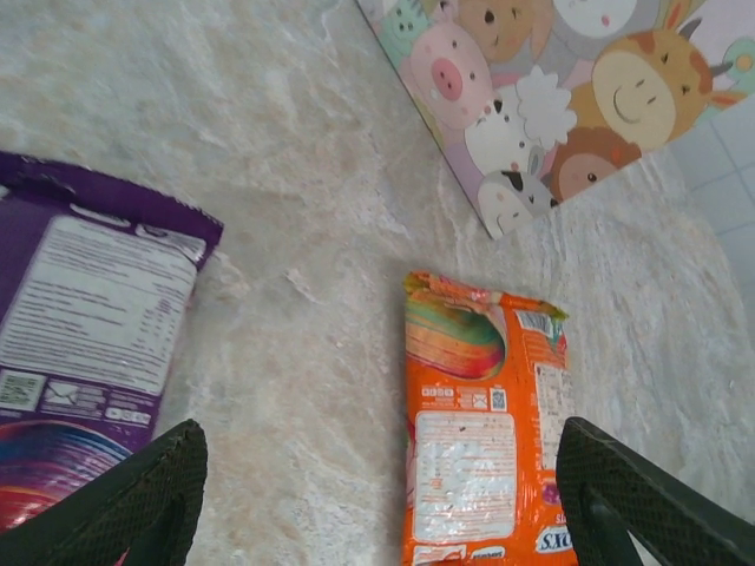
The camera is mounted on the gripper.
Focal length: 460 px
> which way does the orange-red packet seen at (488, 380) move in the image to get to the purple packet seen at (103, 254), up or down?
up
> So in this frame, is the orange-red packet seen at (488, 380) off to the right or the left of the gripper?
right
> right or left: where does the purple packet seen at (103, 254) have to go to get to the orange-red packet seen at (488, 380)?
right
